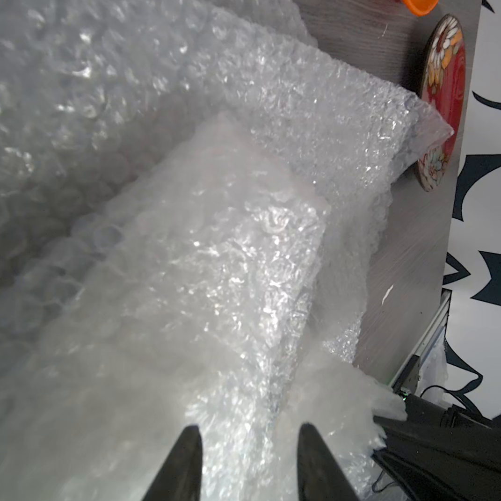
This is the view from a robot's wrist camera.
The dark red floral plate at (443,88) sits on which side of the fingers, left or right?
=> right
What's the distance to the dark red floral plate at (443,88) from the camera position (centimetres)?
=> 34
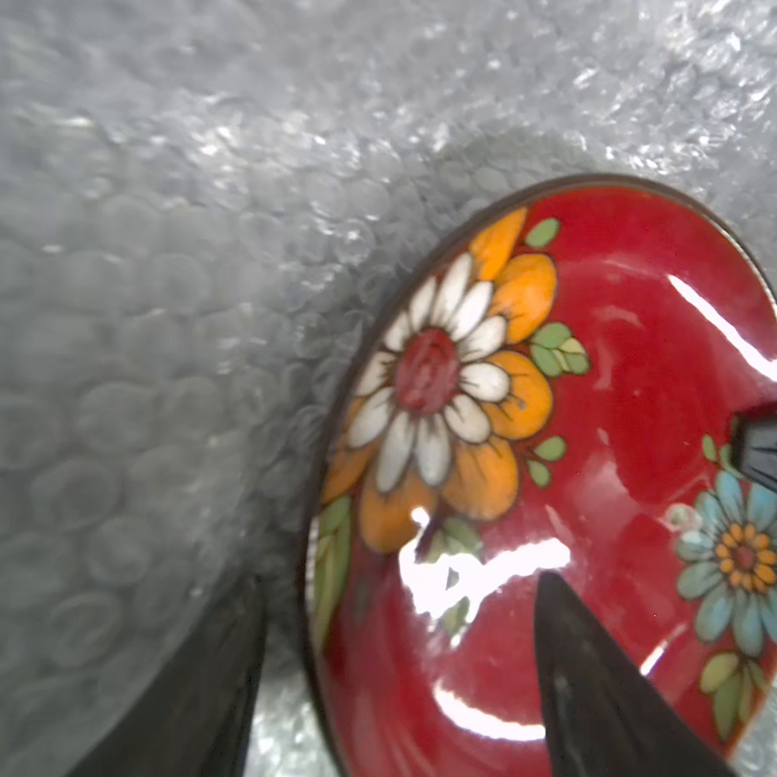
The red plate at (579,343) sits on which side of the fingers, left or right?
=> right
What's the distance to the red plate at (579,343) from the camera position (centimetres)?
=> 13
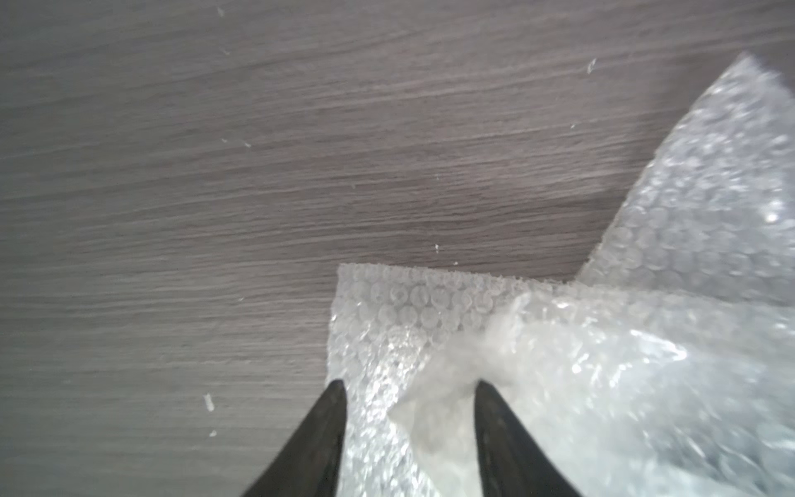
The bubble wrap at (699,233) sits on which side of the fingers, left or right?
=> right
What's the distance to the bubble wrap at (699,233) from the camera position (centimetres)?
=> 12
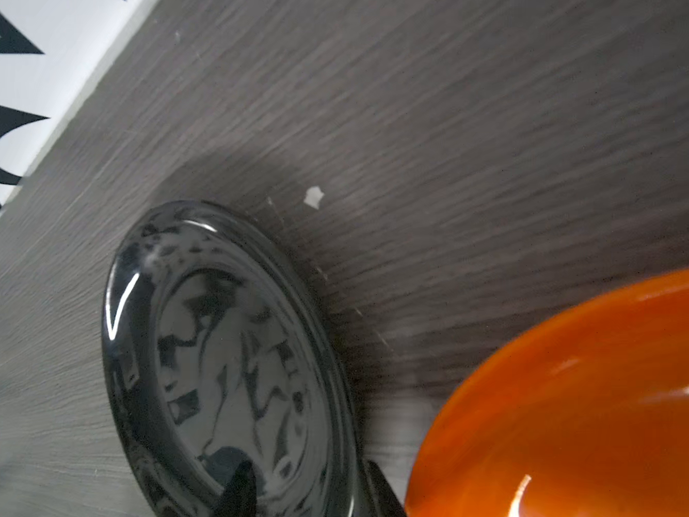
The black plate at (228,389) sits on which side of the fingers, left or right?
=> left
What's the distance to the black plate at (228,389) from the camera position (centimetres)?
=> 15
